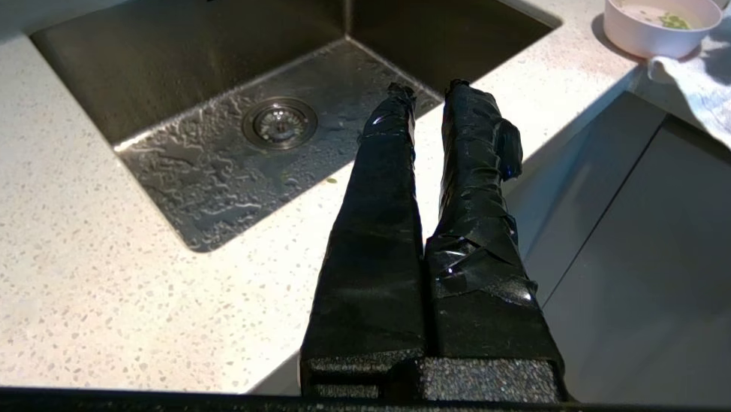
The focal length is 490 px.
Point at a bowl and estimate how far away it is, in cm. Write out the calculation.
Location: (670, 33)
Opposite edges: (604, 10), (711, 28)
Span in the image = √((711 − 604)² + (28 − 10)²) = 109 px
True span ≈ 12.0 cm
Distance from the camera = focal length × true span ÷ span in the image = 490 × 12.0 ÷ 109 = 53.9 cm
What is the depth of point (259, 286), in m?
0.332
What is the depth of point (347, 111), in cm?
78.0
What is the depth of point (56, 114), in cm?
44.2
